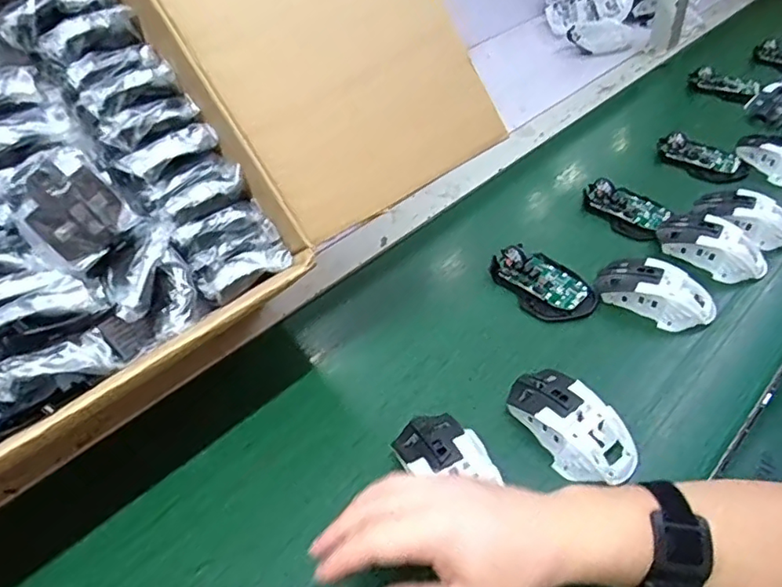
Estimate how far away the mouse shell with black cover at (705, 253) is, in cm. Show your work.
Opposite edges: (665, 221), (766, 274)
True size ≈ 12.3 cm
Size in the image = sqrt((766 - 665)^2 + (274 - 221)^2) = 114 px
Focal length ≈ 580 px
Distance from the camera = focal length * true size / size in the image = 580 * 12.3 / 114 = 62.6 cm
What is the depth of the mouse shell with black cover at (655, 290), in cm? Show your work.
Opposite edges: (604, 267), (714, 319)
True size ≈ 12.2 cm
Size in the image = sqrt((714 - 604)^2 + (319 - 267)^2) = 122 px
Distance from the camera = focal length * true size / size in the image = 580 * 12.2 / 122 = 58.0 cm
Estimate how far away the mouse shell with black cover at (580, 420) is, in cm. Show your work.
Opposite edges: (532, 372), (619, 484)
True size ≈ 11.7 cm
Size in the image = sqrt((619 - 532)^2 + (484 - 372)^2) = 142 px
Distance from the camera = focal length * true size / size in the image = 580 * 11.7 / 142 = 47.8 cm
